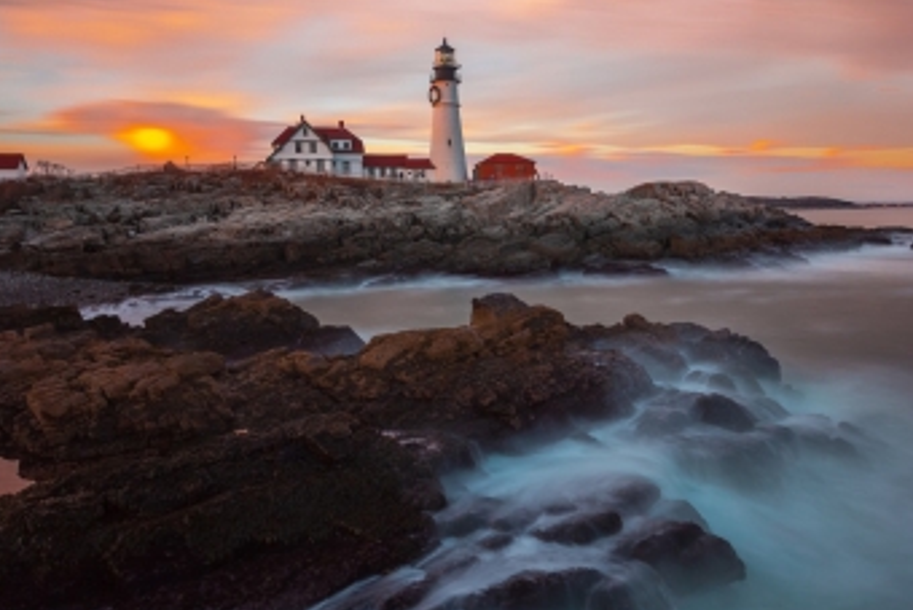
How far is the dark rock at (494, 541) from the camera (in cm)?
501.2
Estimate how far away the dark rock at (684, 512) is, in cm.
542.4
